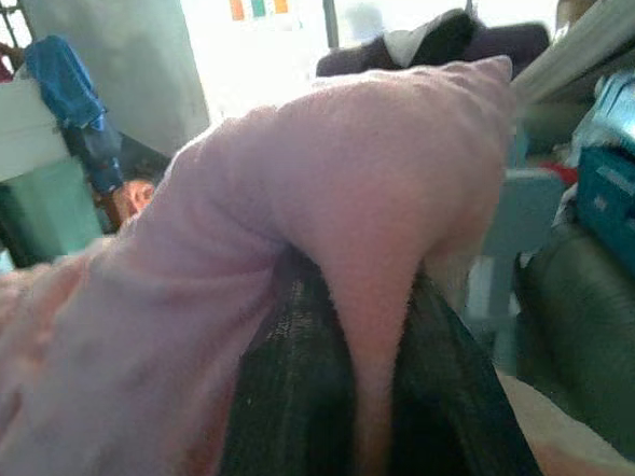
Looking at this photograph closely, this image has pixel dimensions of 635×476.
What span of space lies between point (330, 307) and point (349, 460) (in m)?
0.021

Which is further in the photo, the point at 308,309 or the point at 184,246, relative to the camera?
the point at 184,246

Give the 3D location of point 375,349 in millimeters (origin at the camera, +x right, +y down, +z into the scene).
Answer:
(8, 16, 63)

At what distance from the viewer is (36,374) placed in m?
0.109

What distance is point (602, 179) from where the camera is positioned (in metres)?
0.907

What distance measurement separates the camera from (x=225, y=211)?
0.324 ft

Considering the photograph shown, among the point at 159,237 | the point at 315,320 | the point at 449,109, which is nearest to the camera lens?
the point at 315,320

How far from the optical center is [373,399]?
0.203ft

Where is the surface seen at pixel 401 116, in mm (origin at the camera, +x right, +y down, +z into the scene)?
(15, -21, 76)

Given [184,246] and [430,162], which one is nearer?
[430,162]

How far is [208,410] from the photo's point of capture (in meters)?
0.090

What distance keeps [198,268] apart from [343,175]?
1.89 inches

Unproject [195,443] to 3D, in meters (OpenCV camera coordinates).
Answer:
(-0.025, 0.041, 0.088)

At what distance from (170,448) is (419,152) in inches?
2.96

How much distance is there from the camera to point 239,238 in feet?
0.326

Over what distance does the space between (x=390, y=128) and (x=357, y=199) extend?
0.015 m

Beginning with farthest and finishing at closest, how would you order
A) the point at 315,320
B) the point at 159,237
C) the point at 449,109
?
the point at 159,237 > the point at 449,109 > the point at 315,320

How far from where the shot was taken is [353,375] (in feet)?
0.201

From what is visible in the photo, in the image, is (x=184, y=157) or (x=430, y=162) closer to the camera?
(x=430, y=162)

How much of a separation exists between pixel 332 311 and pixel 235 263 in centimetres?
4.1

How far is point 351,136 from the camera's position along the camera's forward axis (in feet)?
0.243

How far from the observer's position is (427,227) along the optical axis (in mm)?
71
